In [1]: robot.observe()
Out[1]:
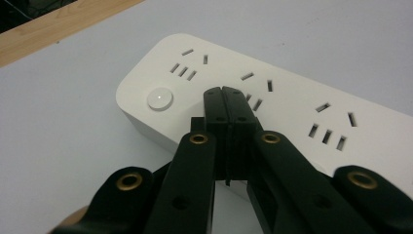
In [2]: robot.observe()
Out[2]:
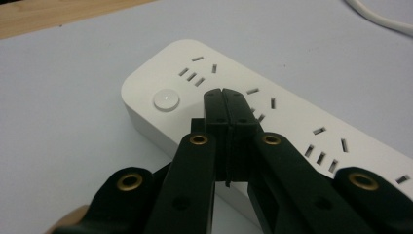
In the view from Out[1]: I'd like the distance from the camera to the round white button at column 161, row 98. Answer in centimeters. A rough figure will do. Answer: 12 centimeters, roughly.
